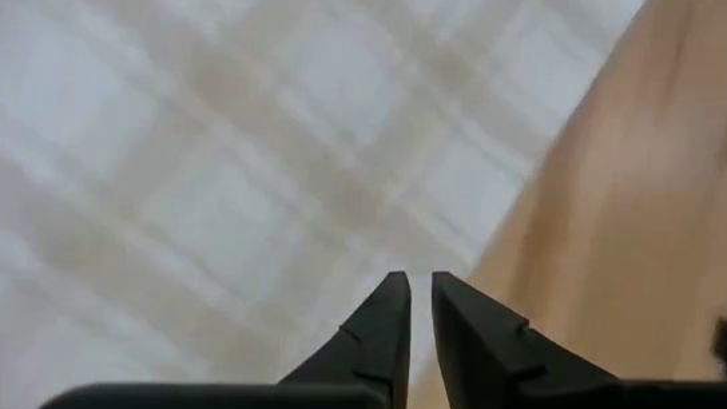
### Does the camera see pixel 723,181 at a greater distance than pixel 63,84? Write 1 for yes and 0 for no.
1

### Is pixel 519,141 in front of the checked cloth at 189,165, as seen from the camera? Write 1 for yes and 0 for no.
0

### Quick one: depth of pixel 523,71? No need to be exact. Reply in plain English.
Estimated at 0.22 m.

### Does pixel 576,306 appear closer to the camera than pixel 246,10 in this picture? Write 1 for yes and 0 for no.
0

### What's the z-distance of pixel 314,82 from the camera? No need to be exact. Reply in plain English.
Roughly 0.19 m from the viewpoint.

### What's the as-the-crow-flies distance from pixel 246,10 to the checked cloth at 189,165? No need to be exact. Reply in plain English.
Looks like 0.07 m.

